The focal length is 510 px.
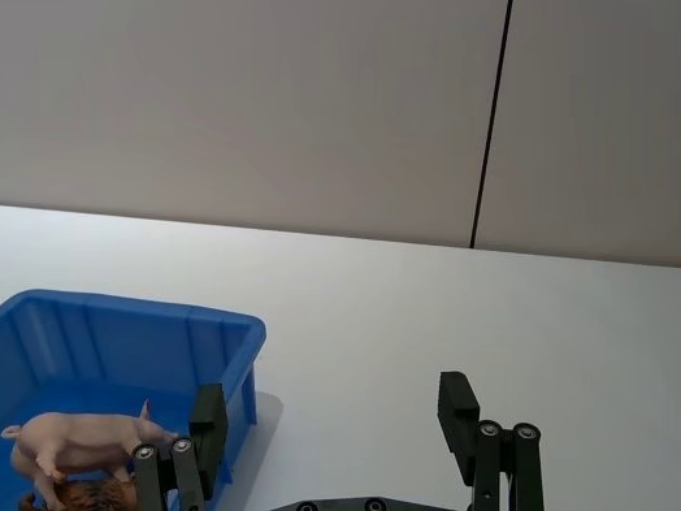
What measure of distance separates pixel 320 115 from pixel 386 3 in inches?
4.80

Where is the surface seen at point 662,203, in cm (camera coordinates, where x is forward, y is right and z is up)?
(51.5, 31.6, 5.1)

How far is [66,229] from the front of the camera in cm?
57.7

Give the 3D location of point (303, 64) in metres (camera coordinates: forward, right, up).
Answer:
(0.509, -0.037, 0.190)

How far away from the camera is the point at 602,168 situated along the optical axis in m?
0.510

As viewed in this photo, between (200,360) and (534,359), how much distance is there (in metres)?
0.257

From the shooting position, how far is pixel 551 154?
513 mm

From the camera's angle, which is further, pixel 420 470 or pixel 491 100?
pixel 491 100

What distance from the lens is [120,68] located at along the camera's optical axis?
53.6 centimetres

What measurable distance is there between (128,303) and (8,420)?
0.368 feet

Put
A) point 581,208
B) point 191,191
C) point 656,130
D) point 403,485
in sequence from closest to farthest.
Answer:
point 403,485, point 656,130, point 581,208, point 191,191

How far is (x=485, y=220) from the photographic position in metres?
0.560

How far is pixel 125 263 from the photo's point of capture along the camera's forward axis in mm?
519

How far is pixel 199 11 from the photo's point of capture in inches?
19.60

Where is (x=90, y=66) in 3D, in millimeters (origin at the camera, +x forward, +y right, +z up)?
(539, -270, 204)

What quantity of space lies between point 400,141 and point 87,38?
0.346m

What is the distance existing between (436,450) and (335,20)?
1.268 feet

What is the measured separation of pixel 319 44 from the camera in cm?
49.8

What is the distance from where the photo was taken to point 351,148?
0.544 m

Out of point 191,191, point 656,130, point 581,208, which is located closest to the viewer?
point 656,130

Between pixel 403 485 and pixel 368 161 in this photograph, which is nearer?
pixel 403 485

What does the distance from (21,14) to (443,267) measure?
1.686ft

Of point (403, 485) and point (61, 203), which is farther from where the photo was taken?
point (61, 203)
